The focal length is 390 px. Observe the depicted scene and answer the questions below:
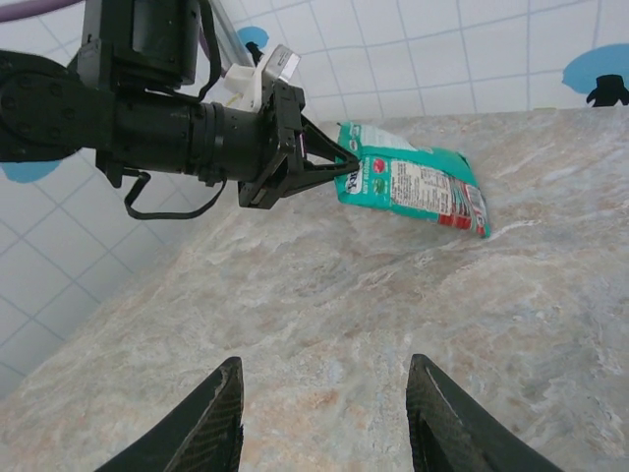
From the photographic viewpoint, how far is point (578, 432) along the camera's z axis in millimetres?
229

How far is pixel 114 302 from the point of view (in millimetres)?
541

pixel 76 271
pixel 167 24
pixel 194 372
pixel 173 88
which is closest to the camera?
pixel 167 24

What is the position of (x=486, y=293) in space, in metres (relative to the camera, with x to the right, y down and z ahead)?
(0.140, 0.048, 0.321)

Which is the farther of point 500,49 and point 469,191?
point 500,49

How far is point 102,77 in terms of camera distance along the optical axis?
0.746 ft

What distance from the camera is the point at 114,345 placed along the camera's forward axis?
469 millimetres

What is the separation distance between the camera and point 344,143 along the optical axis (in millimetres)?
378

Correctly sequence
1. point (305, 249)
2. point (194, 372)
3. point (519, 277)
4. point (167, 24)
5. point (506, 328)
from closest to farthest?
point (167, 24) < point (506, 328) < point (519, 277) < point (194, 372) < point (305, 249)

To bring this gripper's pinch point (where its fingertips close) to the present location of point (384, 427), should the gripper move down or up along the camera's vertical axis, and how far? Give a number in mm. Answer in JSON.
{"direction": "down", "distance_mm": 102}

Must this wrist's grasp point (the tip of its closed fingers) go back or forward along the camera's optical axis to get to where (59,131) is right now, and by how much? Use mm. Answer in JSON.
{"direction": "forward", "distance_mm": 116}

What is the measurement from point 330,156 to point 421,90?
0.300m

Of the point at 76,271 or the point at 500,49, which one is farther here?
the point at 76,271

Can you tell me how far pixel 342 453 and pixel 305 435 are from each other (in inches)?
1.37

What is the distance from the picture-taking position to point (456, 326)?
0.310 meters

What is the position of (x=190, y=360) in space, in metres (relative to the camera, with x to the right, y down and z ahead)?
(-0.134, 0.129, 0.400)

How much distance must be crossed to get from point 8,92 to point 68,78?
0.030 metres

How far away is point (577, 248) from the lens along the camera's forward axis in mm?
317

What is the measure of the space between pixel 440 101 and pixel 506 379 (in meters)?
0.428

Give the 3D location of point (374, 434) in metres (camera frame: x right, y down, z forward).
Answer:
(0.041, 0.142, 0.275)

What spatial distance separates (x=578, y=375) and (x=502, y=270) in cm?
10.2

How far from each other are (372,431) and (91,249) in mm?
514

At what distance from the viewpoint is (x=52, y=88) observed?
0.205 metres

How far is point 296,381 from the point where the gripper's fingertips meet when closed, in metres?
0.255

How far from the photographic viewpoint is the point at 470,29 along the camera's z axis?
47.6cm

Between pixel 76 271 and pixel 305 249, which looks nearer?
pixel 305 249

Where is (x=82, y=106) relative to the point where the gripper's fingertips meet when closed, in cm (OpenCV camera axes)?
(-13.6, -10.9, 12.2)
